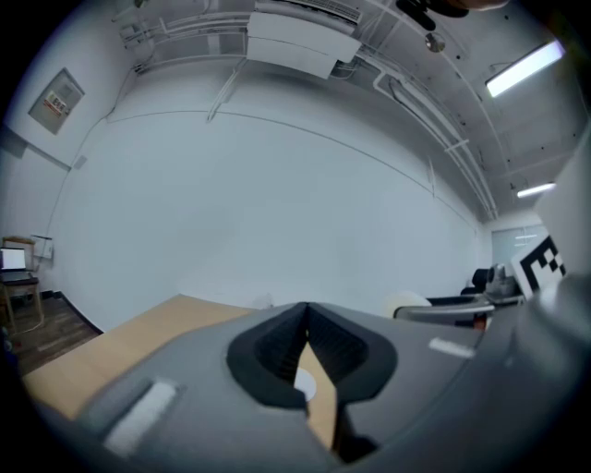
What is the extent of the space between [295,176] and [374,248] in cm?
77.0

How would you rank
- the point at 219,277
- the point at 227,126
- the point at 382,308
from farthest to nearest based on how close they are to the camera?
the point at 382,308 > the point at 227,126 > the point at 219,277

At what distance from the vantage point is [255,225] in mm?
783

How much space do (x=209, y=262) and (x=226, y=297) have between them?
22.1cm

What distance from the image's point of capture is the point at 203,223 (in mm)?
710

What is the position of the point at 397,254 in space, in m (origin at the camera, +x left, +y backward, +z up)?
(-0.839, -1.028, -0.163)

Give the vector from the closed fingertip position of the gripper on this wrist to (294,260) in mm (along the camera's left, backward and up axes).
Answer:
(32, -709, -94)

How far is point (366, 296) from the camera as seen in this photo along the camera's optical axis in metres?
0.910

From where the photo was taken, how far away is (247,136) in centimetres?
82.6

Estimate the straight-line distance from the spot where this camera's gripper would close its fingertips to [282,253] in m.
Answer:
0.705

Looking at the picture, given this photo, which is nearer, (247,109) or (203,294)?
(203,294)

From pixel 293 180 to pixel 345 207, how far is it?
0.408m

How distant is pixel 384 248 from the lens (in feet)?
3.268

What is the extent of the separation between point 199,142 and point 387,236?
61.94 inches

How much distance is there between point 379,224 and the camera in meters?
1.008

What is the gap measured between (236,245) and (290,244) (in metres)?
0.309

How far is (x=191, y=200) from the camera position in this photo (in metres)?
0.701

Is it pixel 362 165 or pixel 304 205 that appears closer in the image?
pixel 304 205

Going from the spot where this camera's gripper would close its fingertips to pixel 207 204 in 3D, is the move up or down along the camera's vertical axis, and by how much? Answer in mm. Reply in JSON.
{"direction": "up", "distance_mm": 234}

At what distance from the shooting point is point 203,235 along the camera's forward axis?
70.4cm

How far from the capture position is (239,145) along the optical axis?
31.74 inches

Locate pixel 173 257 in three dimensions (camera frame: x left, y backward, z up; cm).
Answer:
(72.0, -64.0, -12.7)

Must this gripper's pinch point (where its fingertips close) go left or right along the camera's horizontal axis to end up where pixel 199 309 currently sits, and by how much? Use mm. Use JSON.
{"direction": "left", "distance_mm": 490}

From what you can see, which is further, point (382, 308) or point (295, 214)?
point (382, 308)

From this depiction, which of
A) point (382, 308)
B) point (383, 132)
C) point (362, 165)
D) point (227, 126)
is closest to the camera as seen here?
point (227, 126)

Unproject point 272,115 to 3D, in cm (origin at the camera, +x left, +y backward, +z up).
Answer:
(20.0, -89.3, 95.5)

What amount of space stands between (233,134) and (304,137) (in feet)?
1.712
